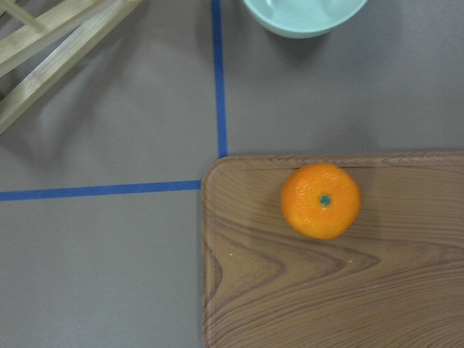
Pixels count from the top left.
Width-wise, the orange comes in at 6.8 cm.
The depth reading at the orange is 29.5 cm.
